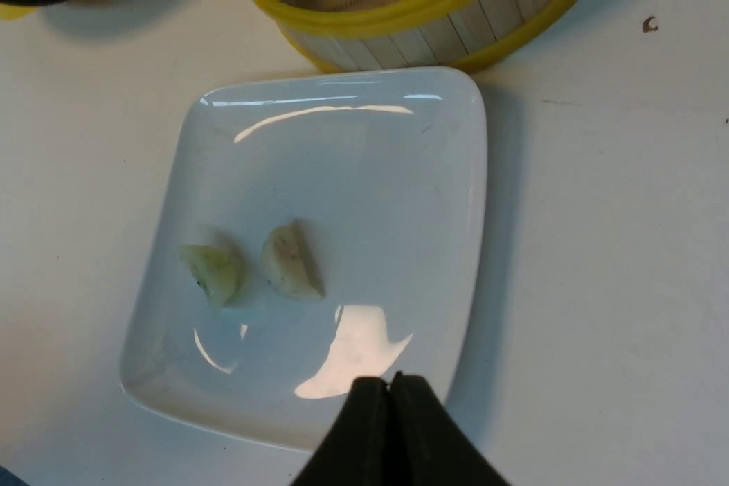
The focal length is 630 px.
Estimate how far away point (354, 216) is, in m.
0.40
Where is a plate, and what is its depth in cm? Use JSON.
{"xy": [347, 153], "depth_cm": 41.2}
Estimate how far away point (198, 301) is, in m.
0.43
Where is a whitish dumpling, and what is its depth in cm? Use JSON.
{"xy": [289, 268], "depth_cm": 38.6}
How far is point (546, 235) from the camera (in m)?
0.34
